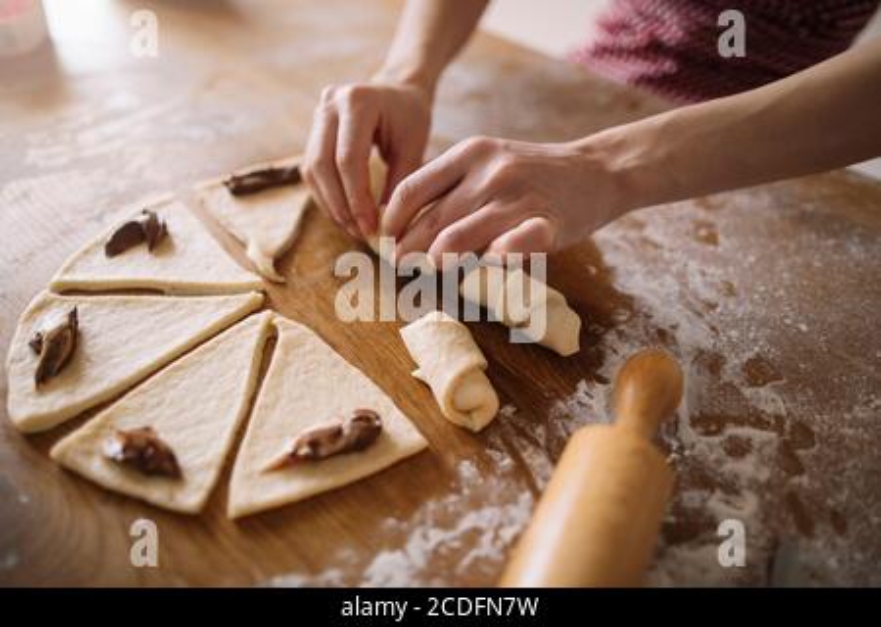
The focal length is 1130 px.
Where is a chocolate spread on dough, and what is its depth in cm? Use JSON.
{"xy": [331, 439], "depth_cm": 56.5}
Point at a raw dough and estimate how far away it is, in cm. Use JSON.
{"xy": [110, 347], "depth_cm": 61.0}
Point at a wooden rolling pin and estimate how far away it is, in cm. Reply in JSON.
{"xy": [605, 490], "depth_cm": 51.1}
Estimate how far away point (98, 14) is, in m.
0.898
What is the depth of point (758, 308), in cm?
66.3
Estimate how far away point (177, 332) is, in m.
0.625
